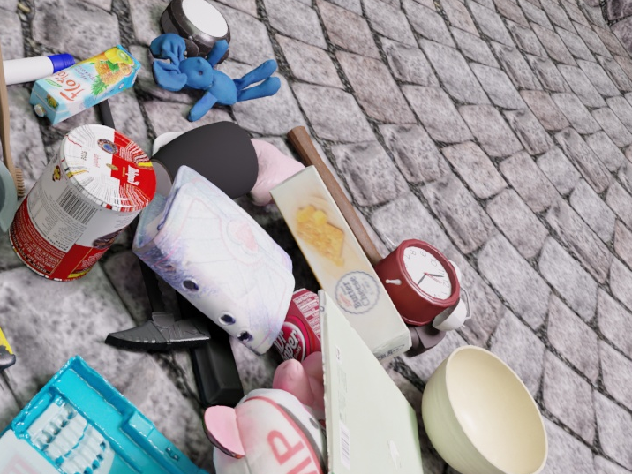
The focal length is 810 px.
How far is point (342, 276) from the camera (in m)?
0.842
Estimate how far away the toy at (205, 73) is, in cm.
96.5
